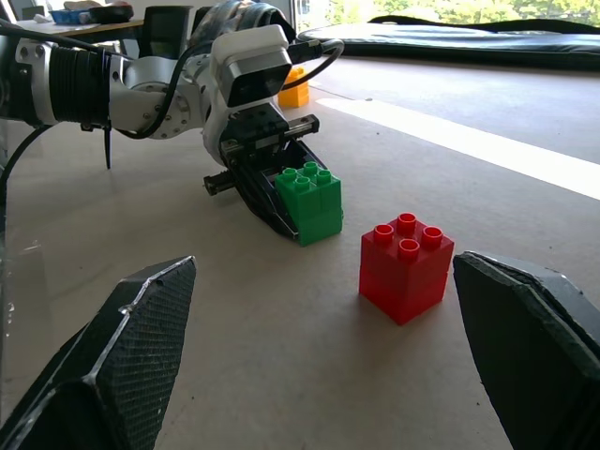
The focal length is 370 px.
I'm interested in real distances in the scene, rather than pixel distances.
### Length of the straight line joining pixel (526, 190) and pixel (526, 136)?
11.1 centimetres

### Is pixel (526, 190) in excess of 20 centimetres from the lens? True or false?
true

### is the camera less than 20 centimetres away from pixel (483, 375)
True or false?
true

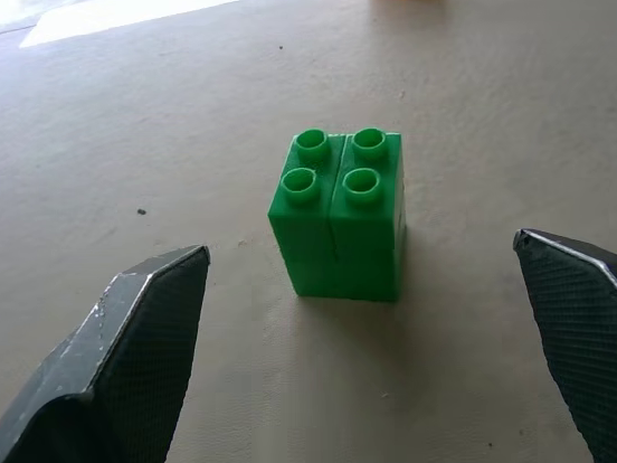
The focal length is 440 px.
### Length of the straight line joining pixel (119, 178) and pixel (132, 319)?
14.0 centimetres

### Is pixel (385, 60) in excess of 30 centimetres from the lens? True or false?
false

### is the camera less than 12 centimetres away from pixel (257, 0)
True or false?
false

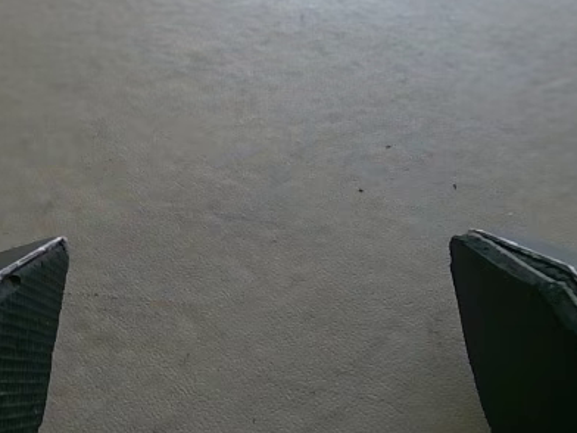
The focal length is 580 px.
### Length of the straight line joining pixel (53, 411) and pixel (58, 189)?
5.4 centimetres

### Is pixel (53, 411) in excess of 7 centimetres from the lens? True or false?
true

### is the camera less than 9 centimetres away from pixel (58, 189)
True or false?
false

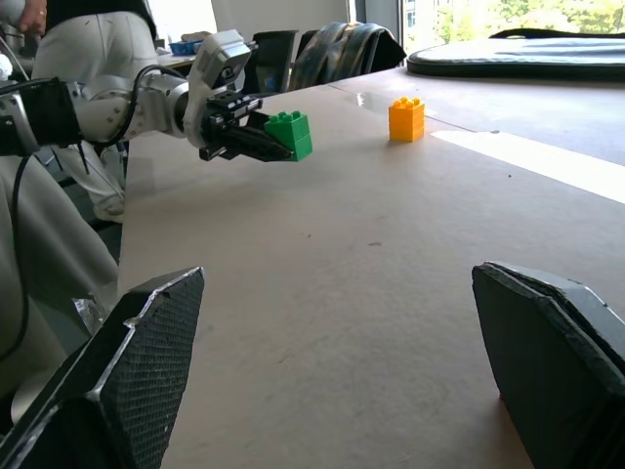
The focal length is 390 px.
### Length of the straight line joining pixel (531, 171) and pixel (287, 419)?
29.6 centimetres

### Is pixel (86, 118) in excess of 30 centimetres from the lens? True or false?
true

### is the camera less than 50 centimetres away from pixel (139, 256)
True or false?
true

